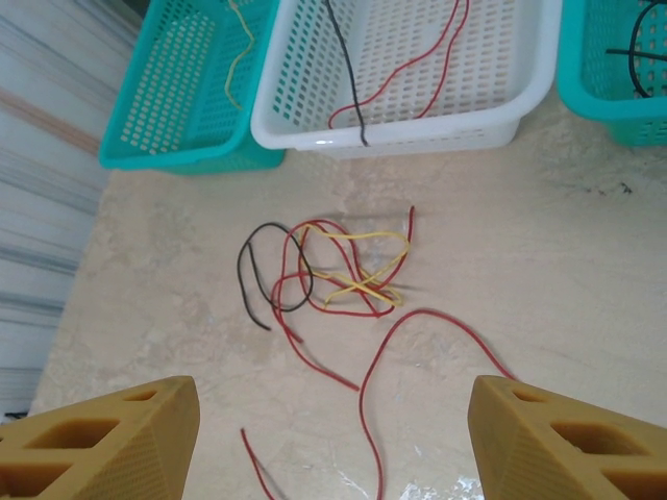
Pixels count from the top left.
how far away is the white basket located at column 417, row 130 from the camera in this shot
30.7 cm

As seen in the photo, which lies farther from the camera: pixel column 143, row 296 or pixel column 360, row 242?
pixel column 143, row 296

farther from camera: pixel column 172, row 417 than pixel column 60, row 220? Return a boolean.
false

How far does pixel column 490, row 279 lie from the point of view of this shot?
35.1 cm

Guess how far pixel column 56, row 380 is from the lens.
61.8 cm

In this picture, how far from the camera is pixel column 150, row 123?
58.1 cm

